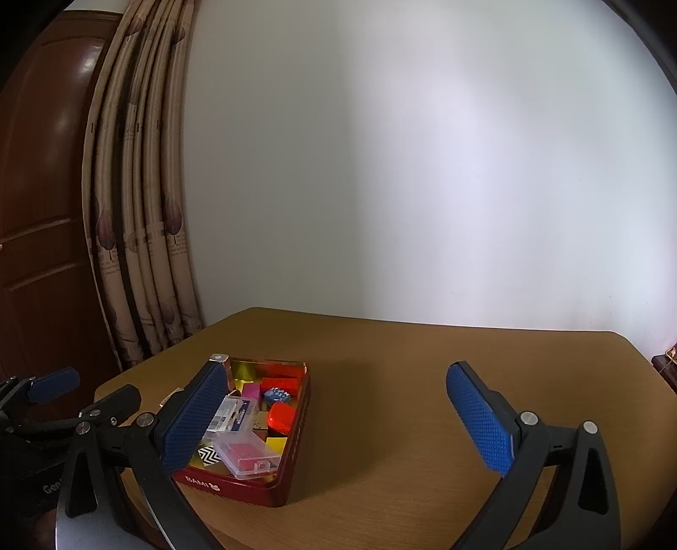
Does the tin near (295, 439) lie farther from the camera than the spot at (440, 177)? Nope
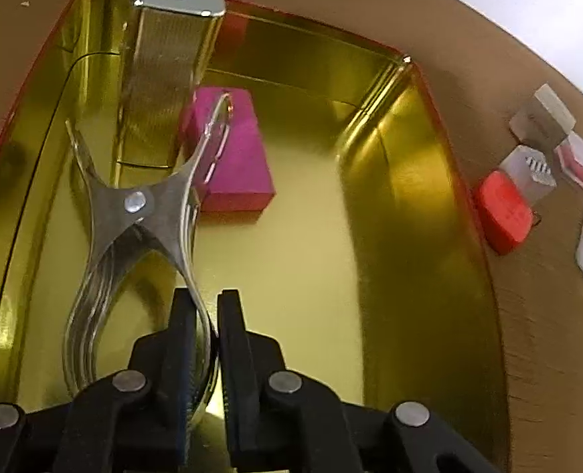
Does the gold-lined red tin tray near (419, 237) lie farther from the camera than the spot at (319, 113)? Nope
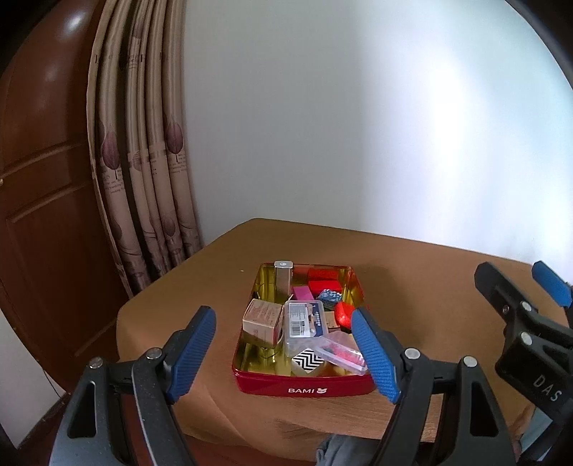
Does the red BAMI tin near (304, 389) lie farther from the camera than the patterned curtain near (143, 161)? Nope
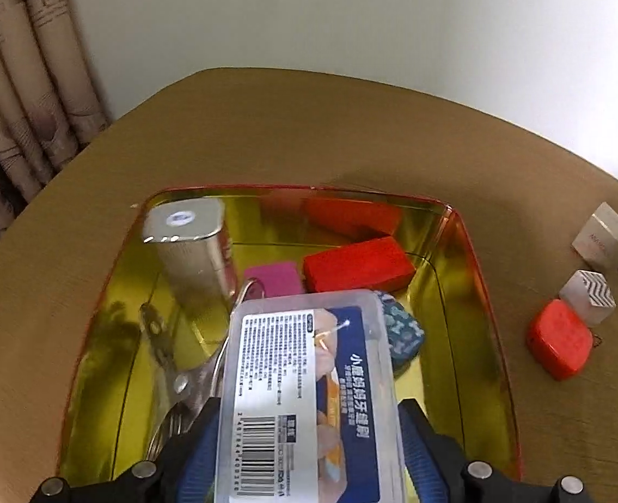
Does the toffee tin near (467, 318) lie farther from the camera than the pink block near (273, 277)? Nope
